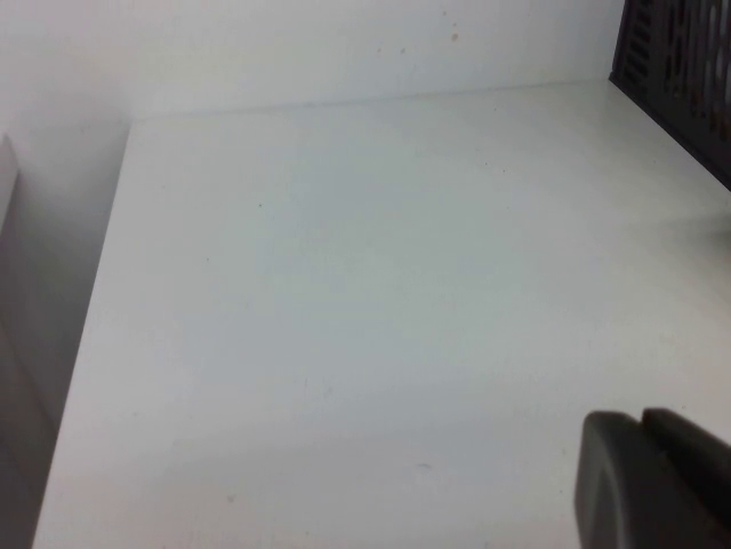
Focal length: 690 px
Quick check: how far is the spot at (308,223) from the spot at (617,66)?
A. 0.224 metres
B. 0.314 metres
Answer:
B. 0.314 metres
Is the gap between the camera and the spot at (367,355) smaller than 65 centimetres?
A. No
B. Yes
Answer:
B. Yes
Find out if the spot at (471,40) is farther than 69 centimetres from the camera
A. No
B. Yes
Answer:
A. No
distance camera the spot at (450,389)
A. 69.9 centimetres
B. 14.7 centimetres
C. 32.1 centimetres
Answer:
C. 32.1 centimetres
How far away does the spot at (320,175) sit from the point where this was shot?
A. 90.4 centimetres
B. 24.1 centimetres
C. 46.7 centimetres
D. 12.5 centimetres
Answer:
C. 46.7 centimetres
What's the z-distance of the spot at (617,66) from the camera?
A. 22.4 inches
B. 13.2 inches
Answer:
A. 22.4 inches
